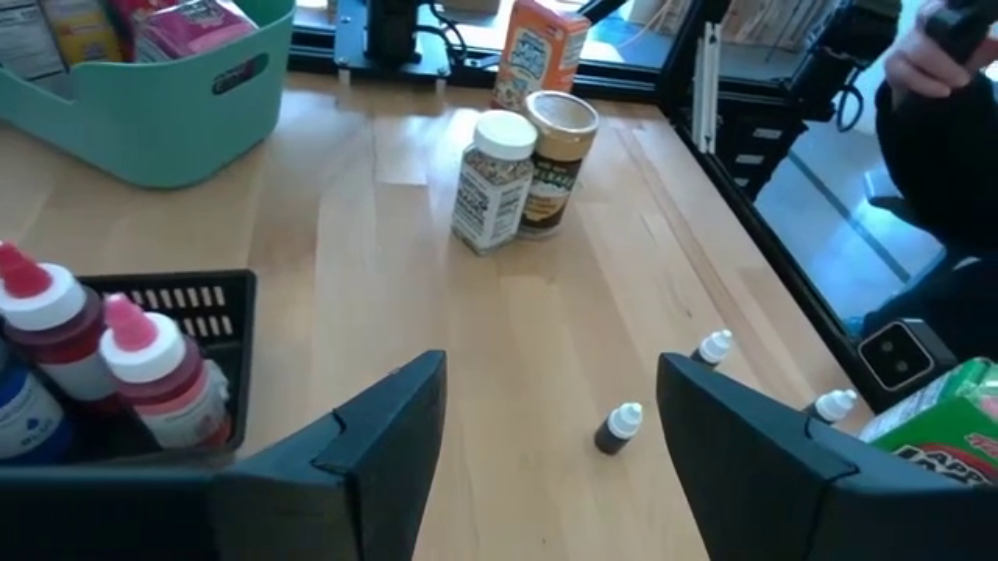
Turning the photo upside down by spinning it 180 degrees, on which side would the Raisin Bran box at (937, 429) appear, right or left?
Left
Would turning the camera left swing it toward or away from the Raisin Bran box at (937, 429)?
Away from
